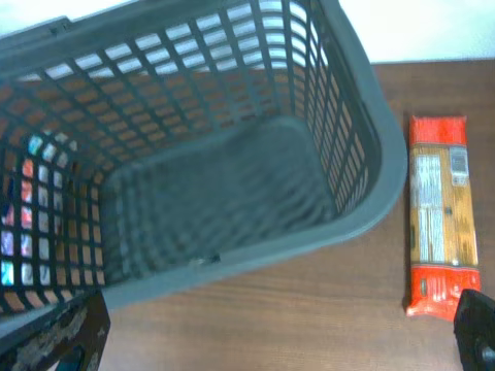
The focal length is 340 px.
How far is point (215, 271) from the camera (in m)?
0.24
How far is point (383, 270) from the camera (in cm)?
48.6
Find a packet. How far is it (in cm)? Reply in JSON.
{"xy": [444, 253], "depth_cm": 45.6}
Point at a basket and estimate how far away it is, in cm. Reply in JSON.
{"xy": [183, 154], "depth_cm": 56.1}
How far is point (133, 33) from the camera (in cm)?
36.6
